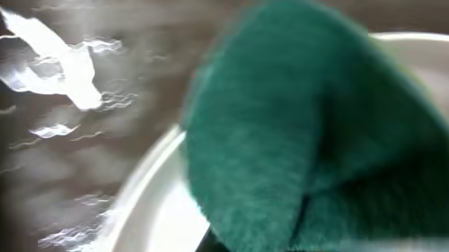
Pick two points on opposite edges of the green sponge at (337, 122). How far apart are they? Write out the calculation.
Actual size ≈ 9.2 cm
Edge pixels: (185, 145), (434, 108)
Size in the image = √((434 − 185)² + (145 − 108)²) = 252 px
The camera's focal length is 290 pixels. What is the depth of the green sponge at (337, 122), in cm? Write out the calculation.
Distance = focal length × actual size / size in the image = 290 × 9.2 / 252 = 10.6 cm
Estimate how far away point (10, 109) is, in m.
0.091
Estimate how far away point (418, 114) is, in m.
0.109
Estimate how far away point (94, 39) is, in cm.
9.1
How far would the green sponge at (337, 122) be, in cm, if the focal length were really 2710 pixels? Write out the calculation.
Distance = focal length × actual size / size in the image = 2710 × 9.2 / 252 = 98.9 cm
